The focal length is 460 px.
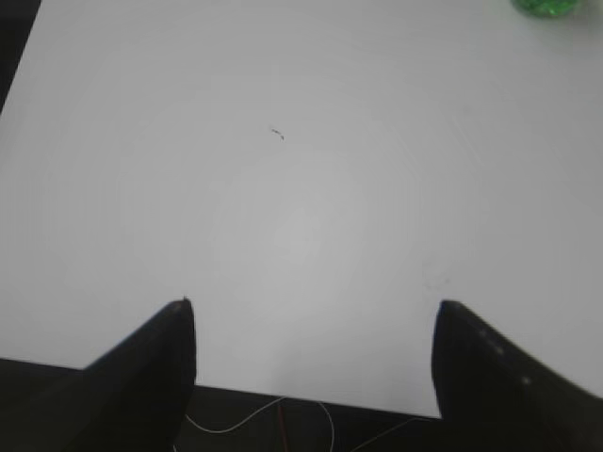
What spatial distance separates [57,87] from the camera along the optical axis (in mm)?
348

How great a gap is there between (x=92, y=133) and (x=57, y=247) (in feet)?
0.279

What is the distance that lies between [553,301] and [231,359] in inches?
8.17

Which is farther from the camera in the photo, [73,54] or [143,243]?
[73,54]

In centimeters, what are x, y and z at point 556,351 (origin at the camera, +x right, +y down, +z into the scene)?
(15.6, 8.6, 28.9)

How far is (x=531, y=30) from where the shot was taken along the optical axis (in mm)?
357

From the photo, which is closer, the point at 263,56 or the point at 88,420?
the point at 88,420

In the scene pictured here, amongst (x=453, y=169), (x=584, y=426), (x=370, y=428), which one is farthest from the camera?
(x=453, y=169)

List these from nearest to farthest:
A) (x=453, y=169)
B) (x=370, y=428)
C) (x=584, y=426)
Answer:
(x=584, y=426) < (x=370, y=428) < (x=453, y=169)

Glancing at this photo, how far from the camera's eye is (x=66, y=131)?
13.26 inches

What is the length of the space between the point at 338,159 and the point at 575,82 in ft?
0.604

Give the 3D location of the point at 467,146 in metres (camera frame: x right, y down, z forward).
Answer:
(0.115, -0.047, 0.328)

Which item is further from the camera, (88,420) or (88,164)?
(88,164)

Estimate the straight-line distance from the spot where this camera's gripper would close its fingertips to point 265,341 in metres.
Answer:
0.179

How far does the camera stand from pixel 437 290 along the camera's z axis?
29.8 centimetres

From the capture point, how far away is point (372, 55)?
353 millimetres

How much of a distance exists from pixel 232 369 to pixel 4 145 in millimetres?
229

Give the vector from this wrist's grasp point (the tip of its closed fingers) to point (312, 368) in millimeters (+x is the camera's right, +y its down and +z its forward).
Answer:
(3, 64, 165)

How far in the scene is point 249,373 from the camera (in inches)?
11.23

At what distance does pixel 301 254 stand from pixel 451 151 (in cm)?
12.9

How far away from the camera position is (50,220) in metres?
0.316

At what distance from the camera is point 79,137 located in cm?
33.5

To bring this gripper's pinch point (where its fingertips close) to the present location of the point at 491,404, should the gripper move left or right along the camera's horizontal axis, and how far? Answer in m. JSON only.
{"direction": "right", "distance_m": 0.033}

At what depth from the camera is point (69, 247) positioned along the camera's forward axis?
0.311m

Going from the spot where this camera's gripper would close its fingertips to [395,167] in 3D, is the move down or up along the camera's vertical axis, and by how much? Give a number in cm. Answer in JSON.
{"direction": "up", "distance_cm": 6.4}

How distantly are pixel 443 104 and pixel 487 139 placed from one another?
0.041 m

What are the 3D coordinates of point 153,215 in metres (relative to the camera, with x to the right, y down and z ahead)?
(-0.104, 0.002, 0.317)
